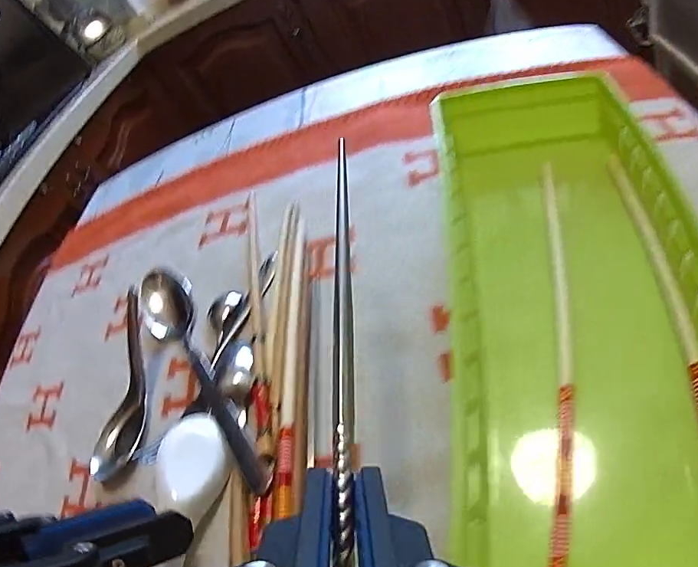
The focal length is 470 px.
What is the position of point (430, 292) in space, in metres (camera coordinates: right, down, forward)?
(0.044, 0.004, 0.250)

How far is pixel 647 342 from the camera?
0.183 m

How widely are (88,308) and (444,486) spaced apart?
0.358m

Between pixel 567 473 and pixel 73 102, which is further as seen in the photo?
pixel 73 102

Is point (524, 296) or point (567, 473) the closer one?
point (567, 473)

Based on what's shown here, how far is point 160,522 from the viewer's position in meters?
0.146

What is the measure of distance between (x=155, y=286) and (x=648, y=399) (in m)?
0.311

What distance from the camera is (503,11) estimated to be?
807mm

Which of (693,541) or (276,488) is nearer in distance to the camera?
(693,541)

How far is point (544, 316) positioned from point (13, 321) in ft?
2.019

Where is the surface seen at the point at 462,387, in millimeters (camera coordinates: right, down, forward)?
(40, 36, 158)

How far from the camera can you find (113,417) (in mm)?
275

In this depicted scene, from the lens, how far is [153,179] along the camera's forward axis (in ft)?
1.692

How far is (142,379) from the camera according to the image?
0.280 m

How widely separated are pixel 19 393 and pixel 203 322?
23.4 centimetres

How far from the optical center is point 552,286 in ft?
0.724

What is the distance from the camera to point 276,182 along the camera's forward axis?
0.382 metres
